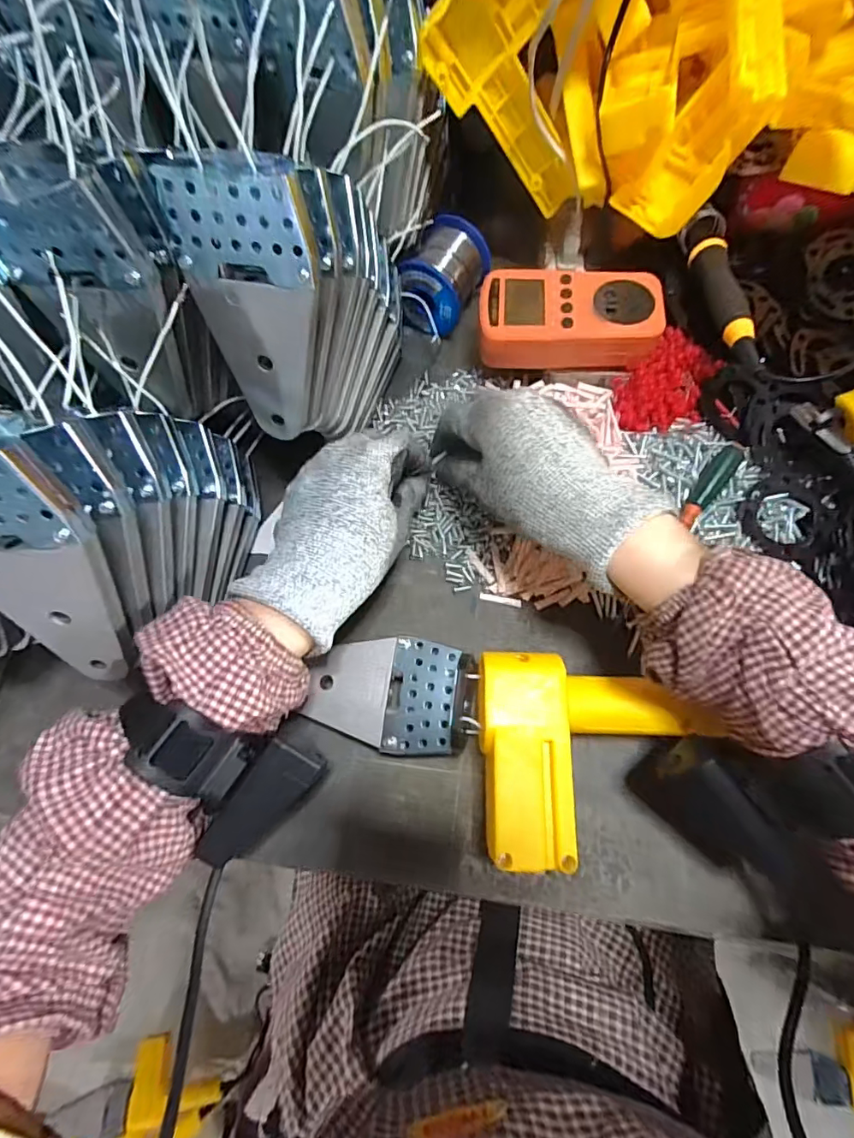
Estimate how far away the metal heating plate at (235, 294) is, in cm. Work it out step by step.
Opposite edges: (216, 153), (296, 438)
Real size ≈ 15.6 cm
Size in pixels = √((296 − 216)² + (438 − 153)²) = 296 px
Focal length ≈ 500 px
Distance from the camera = focal length × real size / size in pixels = 500 × 15.6 / 296 = 26.4 cm
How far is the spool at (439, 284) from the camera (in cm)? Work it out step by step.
Opposite edges: (470, 222), (408, 326)
Real size ≈ 10.1 cm
Size in pixels = √((470 − 408)² + (326 − 222)²) = 121 px
Distance from the camera = focal length × real size / size in pixels = 500 × 10.1 / 121 = 41.7 cm
